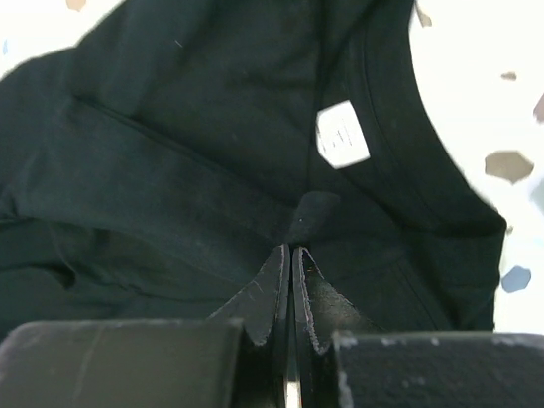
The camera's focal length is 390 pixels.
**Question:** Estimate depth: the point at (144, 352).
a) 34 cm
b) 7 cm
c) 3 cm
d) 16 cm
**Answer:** c

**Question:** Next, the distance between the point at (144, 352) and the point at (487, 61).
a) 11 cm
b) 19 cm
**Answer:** b

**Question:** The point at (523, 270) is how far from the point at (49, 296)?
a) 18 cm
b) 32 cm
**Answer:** b

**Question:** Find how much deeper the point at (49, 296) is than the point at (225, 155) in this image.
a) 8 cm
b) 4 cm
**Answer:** a

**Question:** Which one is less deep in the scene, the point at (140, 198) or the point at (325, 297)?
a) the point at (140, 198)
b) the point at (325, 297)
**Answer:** b

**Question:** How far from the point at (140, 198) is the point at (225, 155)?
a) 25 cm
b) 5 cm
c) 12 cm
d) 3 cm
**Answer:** b

